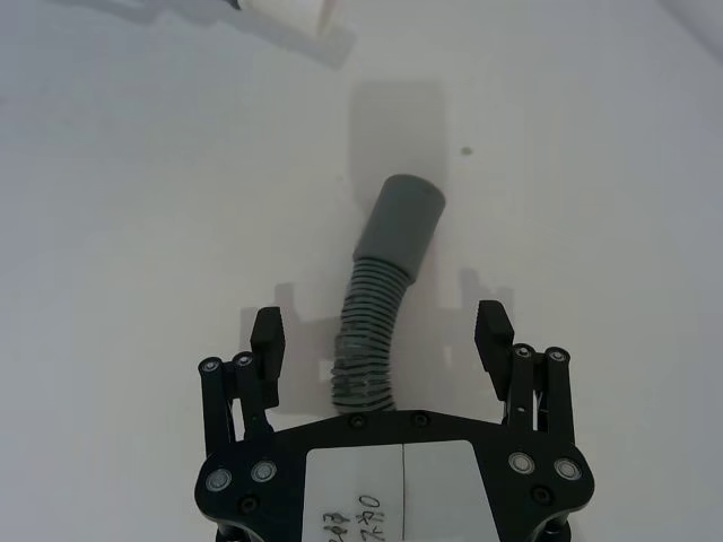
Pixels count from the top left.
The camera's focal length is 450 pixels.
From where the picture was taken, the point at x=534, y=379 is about 14.7 cm away.
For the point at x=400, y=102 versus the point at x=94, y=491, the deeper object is the point at x=400, y=102.
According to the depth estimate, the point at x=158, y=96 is 19.1 cm from the camera.
